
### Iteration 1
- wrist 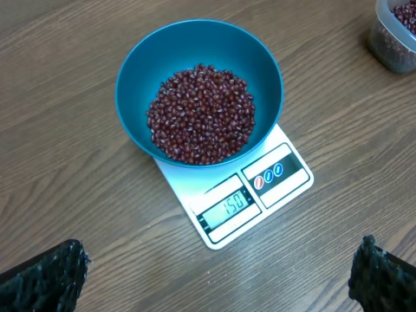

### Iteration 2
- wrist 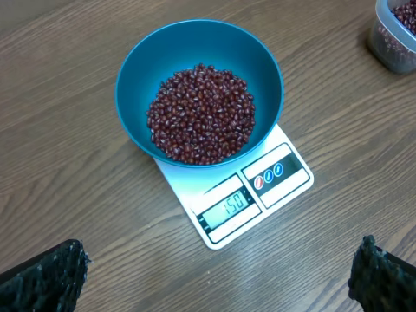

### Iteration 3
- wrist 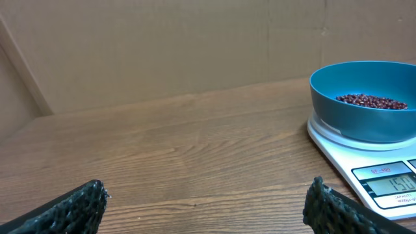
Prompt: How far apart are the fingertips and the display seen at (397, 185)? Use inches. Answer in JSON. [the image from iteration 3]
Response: {"result_in": 10.8}

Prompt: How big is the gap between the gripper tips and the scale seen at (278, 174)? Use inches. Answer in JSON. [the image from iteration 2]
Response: {"result_in": 10.0}

